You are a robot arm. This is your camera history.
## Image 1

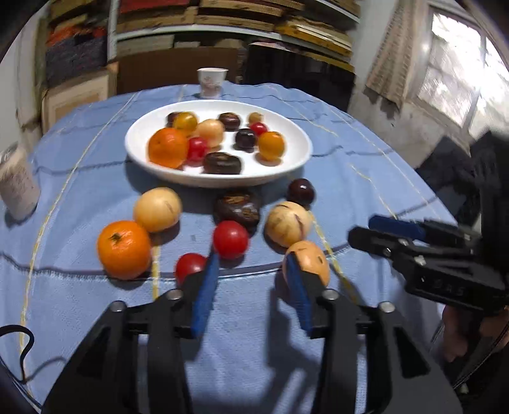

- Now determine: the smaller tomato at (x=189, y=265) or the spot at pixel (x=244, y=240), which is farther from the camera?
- The spot at pixel (x=244, y=240).
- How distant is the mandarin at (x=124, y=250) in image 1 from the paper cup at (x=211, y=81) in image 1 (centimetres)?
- 46.0 cm.
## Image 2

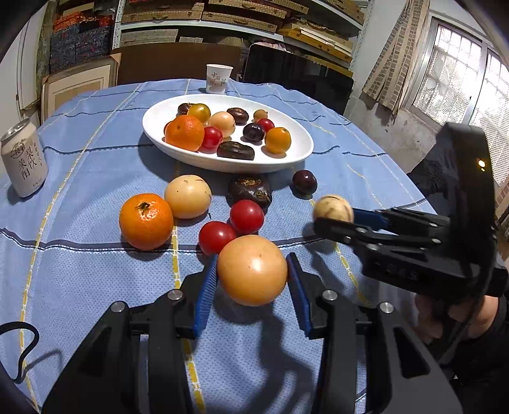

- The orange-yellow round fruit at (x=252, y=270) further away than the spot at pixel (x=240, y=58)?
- No.
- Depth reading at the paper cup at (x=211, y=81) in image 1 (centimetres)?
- 40.7 cm.
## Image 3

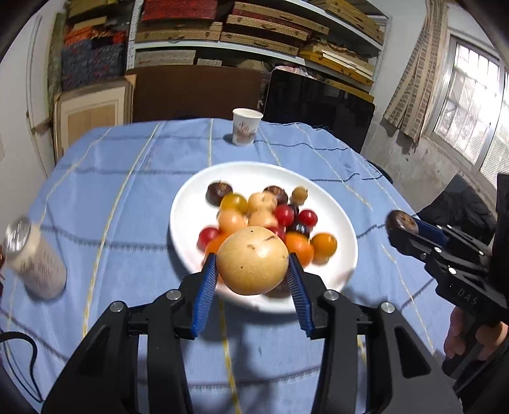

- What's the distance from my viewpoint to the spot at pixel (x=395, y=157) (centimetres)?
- 127.9 cm.
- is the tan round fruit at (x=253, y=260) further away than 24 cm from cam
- No.
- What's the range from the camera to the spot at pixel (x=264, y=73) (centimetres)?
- 106.8 cm.
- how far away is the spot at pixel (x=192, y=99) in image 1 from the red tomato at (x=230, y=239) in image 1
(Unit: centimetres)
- 45.3 cm.
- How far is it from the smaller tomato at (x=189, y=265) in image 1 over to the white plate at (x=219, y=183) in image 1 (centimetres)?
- 8.2 cm.
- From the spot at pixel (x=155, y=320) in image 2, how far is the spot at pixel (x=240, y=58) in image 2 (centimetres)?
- 147.1 cm.
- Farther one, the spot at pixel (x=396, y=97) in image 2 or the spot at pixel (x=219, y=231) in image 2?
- The spot at pixel (x=396, y=97) in image 2.
